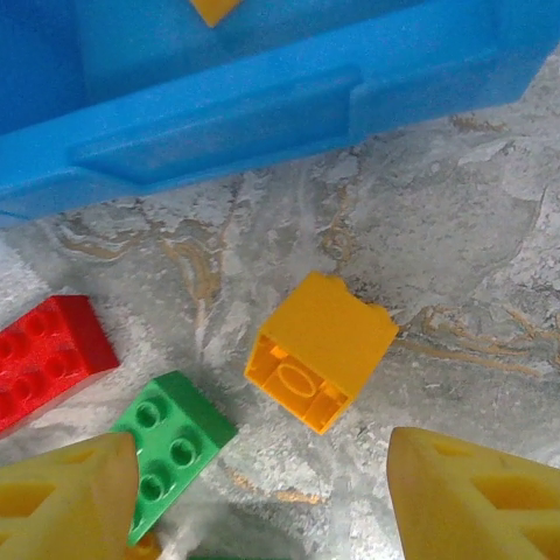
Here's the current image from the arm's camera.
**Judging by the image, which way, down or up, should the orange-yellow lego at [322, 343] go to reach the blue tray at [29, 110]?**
up

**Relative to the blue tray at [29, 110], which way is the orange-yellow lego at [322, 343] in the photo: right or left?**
right

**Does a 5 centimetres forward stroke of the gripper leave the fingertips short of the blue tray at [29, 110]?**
Yes.

